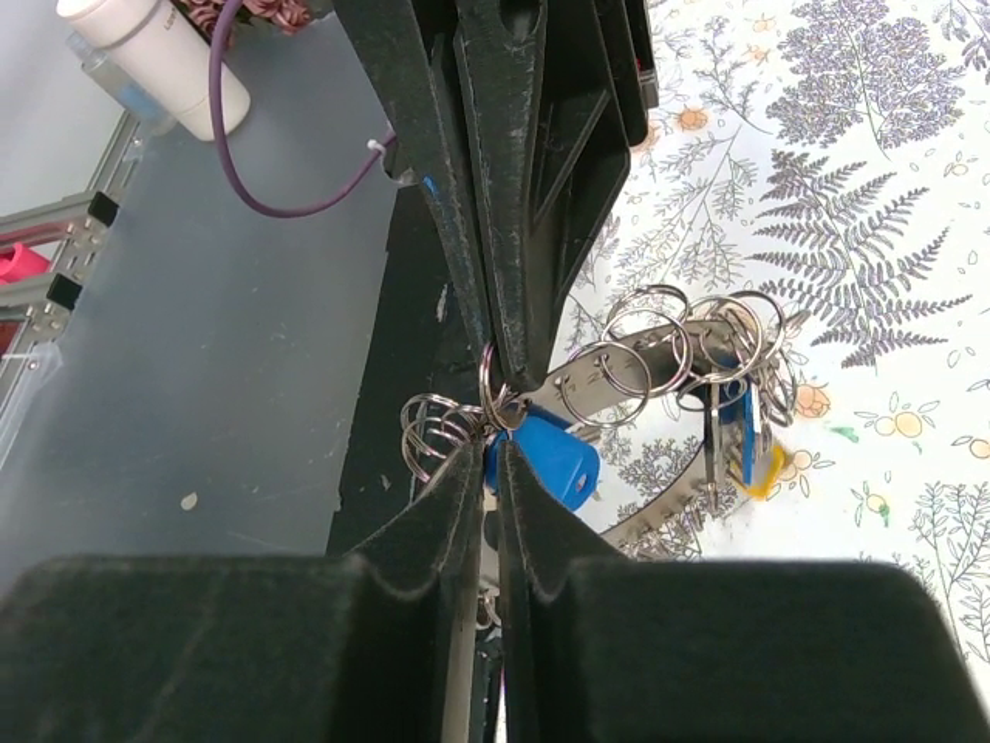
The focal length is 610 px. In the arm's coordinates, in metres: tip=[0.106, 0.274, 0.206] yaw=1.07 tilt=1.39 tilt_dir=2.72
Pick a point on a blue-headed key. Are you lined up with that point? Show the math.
Blue-headed key: pixel (565, 463)
Going straight down, the gripper lands at: (491, 457)
Offset right in the picture: about 0.011 m
Offset up in the picture: about 0.006 m
Picture right, in the arm's axes = (cos(yaw), sin(yaw)) = (cos(1.07), sin(1.07)) = (0.480, 0.877)
Picture up, in the arm's axes = (-sin(yaw), cos(yaw)) = (-0.877, 0.480)
Move = offset right * picture right + offset up * picture up = 0.011 * (0.480, 0.877) + 0.006 * (-0.877, 0.480) = (0.000, 0.013) m
Goal = tip + move = (0.106, 0.274) + (0.000, 0.013) = (0.106, 0.287) m
Length of the move = sqrt(0.000^2 + 0.013^2) = 0.013 m
Lined up (within 0.02 m)? 0.013 < 0.02, so yes
